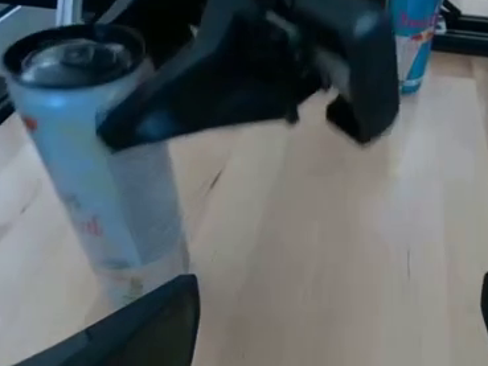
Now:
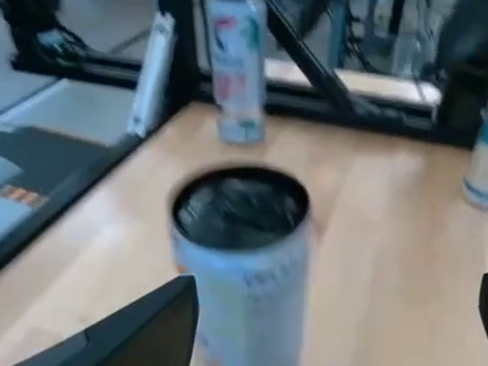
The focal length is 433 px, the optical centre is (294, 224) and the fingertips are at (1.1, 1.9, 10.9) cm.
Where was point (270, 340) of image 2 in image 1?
[140, 188]
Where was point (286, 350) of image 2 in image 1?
[158, 195]
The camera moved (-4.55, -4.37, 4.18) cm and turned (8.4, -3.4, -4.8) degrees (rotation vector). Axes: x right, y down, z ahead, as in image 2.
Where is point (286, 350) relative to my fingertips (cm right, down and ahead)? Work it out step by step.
Same point in image 1: (158, 195)
Lens distortion: small
With the camera's turn undone = (158, 195) rotated by (-8.4, 3.4, 4.8) degrees = (186, 248)
Shift in y = 248 - 350 = -102 px
Pixels from centre = 248 - 224 = 24 px
Depth = (focal length × move down - pixels from centre × move ahead) / shift = (433 × (-4.37) - 24 × 4.18) / (-102) = (-1892.21 - 100.32) / (-102) = -1992.53 / (-102) = 19.5 cm
Right of the camera = (x - centre x) × depth / focal length = (286 - 294) × 19.5 / 433 = -0.4 cm
Down from the camera = (y - centre y) × depth / focal length = (350 - 224) × 19.5 / 433 = 5.7 cm
From the fingertips = (right, down, depth) - fingertips = (-0.4, 5.7, 19.5) - (1.1, 1.9, 10.9) = (-1.5, 3.8, 8.6) cm
Would the fingertips close on that exact spot? no
